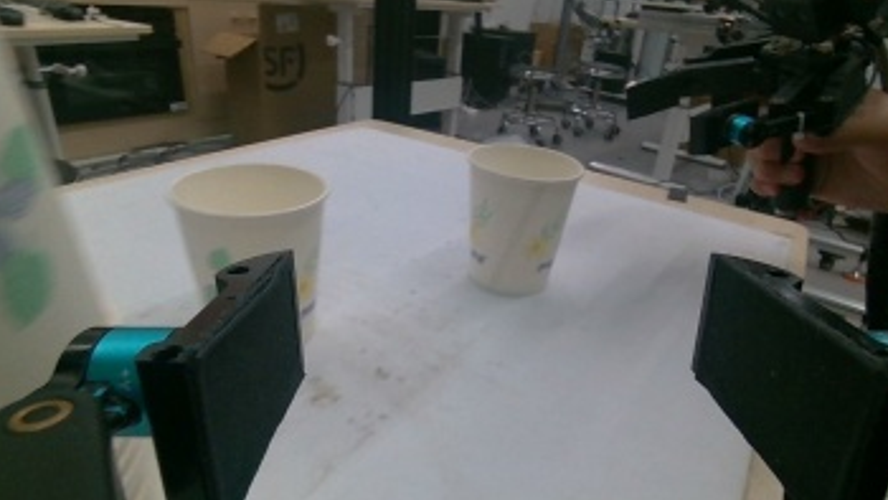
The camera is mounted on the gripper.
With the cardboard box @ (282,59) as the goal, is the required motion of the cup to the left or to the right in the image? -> left
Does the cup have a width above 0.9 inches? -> Yes
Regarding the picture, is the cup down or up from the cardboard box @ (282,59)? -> down
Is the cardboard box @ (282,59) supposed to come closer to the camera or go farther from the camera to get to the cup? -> closer
